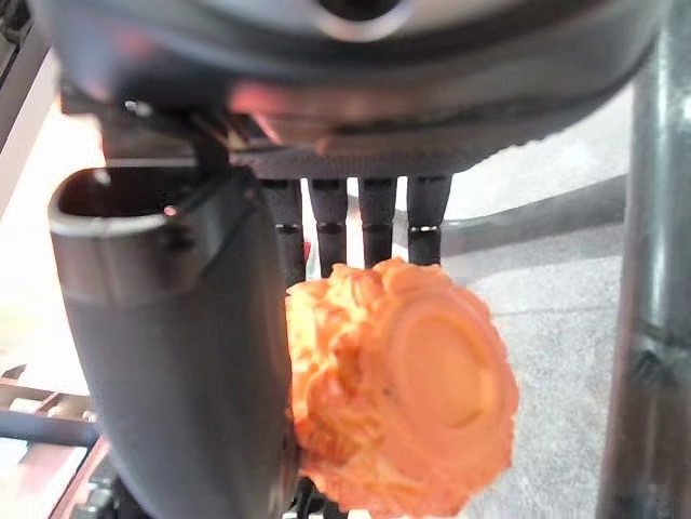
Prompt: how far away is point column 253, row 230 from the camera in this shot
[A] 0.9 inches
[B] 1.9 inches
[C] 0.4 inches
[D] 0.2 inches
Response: B

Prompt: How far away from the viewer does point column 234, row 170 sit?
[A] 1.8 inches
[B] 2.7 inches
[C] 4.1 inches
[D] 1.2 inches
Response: A

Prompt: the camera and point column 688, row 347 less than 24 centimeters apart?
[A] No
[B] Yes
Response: B

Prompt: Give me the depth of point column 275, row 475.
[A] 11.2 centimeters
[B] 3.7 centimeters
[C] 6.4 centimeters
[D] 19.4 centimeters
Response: C

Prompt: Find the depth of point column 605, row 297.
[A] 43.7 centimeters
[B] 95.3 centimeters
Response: A

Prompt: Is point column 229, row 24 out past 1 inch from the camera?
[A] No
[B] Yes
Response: B

